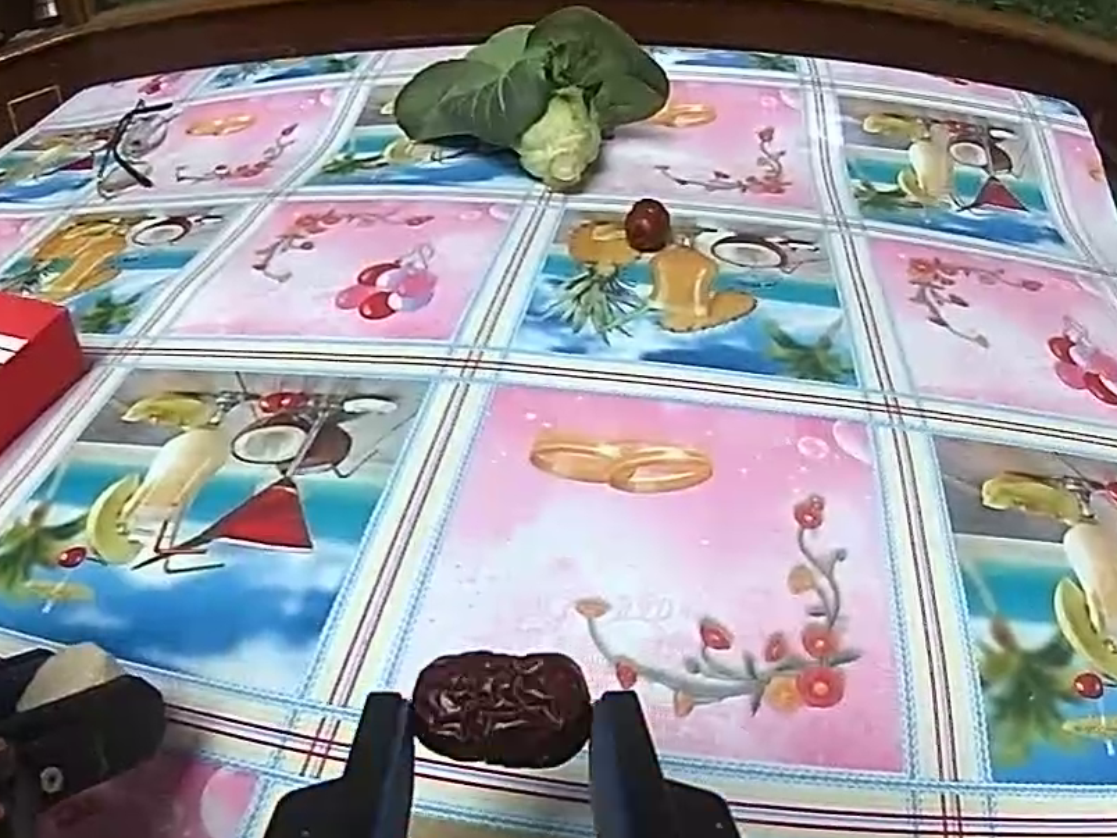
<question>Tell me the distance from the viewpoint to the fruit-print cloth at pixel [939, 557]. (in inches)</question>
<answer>Around 8.3 in.</answer>
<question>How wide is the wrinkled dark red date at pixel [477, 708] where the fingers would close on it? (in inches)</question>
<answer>The wrinkled dark red date at pixel [477, 708]: about 0.9 in.</answer>
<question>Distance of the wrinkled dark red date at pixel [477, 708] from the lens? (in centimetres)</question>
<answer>The depth is 10.9 cm.</answer>
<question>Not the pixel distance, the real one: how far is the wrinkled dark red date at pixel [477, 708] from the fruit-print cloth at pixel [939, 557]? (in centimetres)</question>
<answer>About 16.1 cm, straight-line.</answer>
